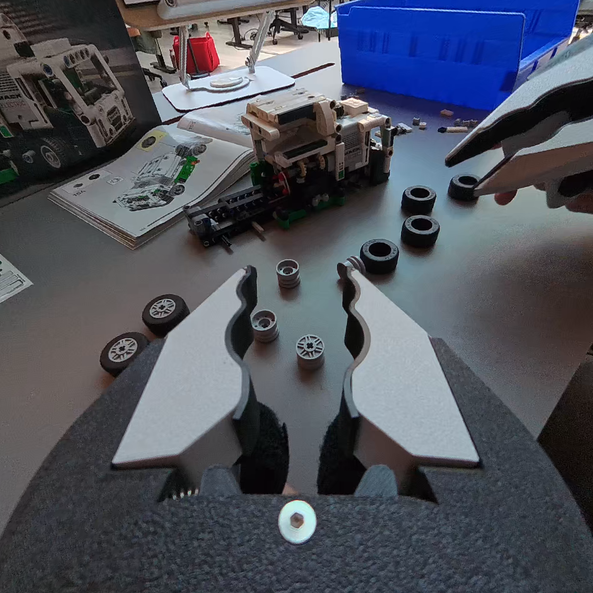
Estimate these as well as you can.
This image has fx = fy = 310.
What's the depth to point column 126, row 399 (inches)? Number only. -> 3.0
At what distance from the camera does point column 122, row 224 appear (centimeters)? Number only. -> 31.1
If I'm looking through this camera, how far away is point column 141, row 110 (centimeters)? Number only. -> 43.1
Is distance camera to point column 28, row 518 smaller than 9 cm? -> Yep.
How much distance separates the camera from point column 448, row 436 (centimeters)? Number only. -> 6.5
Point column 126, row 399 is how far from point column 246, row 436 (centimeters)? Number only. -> 3.0
